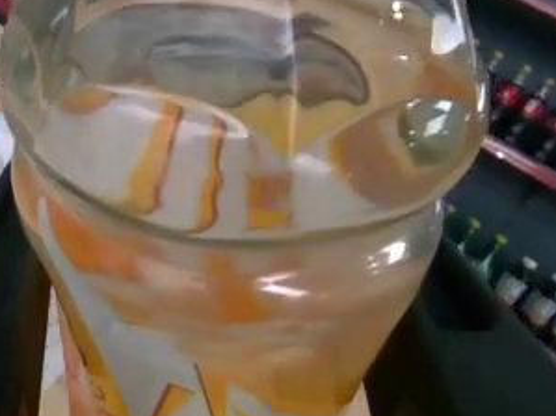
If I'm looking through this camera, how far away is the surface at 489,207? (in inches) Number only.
80.9

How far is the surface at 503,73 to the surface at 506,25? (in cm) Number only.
14.2

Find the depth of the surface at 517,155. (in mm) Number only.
1887

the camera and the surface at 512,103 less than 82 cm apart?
no

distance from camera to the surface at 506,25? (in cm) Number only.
191.2

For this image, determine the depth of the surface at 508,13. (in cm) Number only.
189.4

